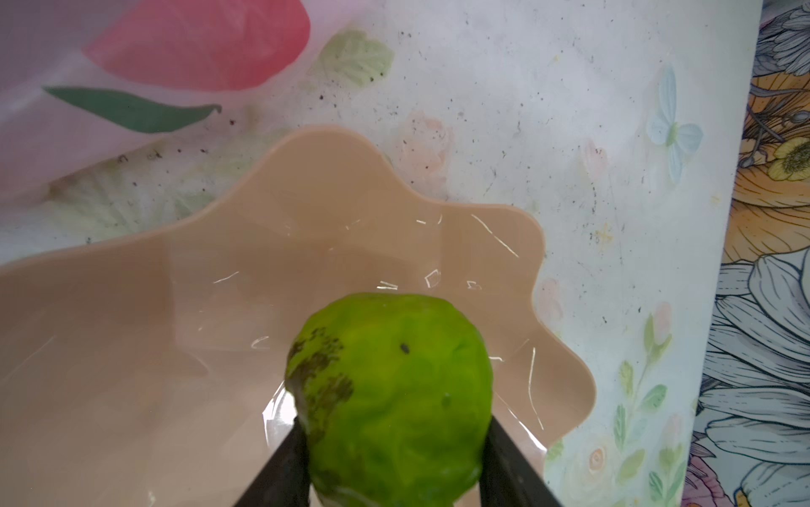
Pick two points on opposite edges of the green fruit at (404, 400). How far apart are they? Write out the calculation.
Physical size ≈ 5.5 cm
Opposite edges: (295, 400), (491, 400)
Apparent size = 491 − 295 = 196 px
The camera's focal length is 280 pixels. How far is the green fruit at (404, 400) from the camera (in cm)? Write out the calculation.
Distance from the camera = focal length × physical size / apparent size = 280 × 5.5 / 196 = 7.9 cm
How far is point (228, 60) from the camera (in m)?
0.083
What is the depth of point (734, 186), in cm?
37.8
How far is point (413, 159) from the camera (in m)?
0.182
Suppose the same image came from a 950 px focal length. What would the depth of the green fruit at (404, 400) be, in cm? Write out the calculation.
Distance from the camera = focal length × physical size / apparent size = 950 × 5.5 / 196 = 26.7 cm
